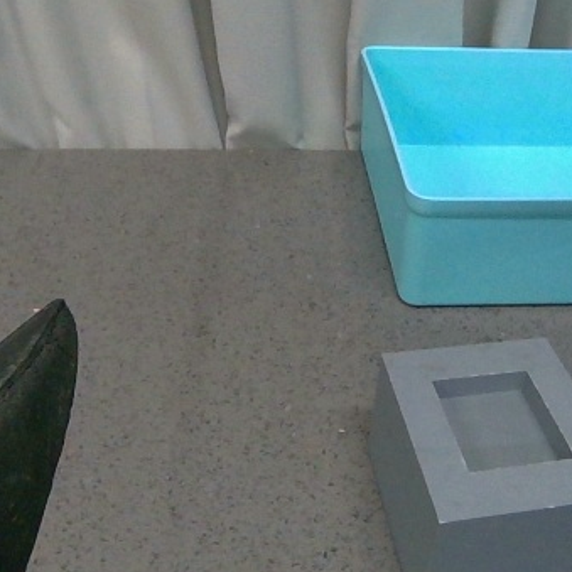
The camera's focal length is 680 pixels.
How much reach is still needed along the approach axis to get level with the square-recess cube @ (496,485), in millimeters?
104 millimeters ahead.
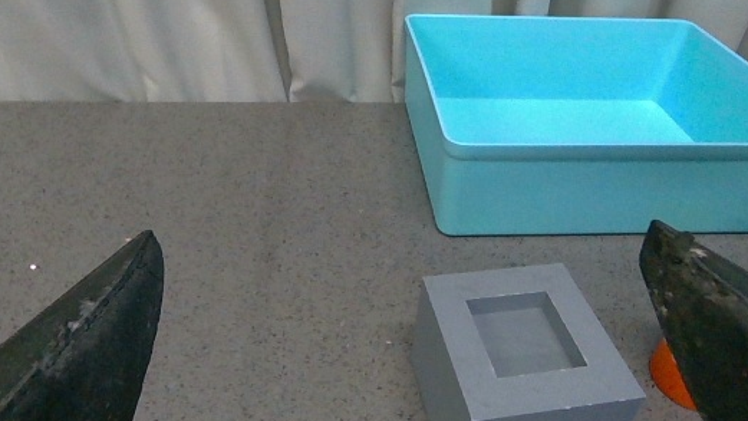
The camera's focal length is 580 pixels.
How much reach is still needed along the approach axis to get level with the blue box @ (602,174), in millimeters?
288 millimeters ahead.
